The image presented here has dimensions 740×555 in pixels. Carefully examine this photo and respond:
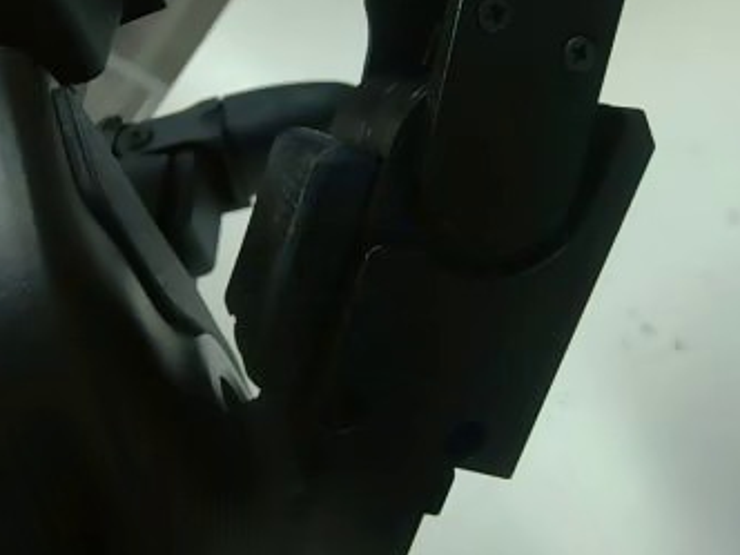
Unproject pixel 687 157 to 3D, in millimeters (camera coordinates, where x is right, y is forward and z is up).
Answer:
(86, 196, 34)

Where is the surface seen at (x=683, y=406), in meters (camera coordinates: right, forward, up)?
(0.075, 0.178, -0.031)

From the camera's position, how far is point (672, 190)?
0.20m

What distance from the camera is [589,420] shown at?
19.1 centimetres

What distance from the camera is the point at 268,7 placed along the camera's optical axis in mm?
382

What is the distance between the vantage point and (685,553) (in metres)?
0.17

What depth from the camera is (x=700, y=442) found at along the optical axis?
0.17m

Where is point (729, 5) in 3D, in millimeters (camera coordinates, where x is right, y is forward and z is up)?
(102, 202, 78)

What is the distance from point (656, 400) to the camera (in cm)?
18.2

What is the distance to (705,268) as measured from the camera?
18.5cm

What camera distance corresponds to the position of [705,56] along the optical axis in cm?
20.2

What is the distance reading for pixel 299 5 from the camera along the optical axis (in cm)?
35.8
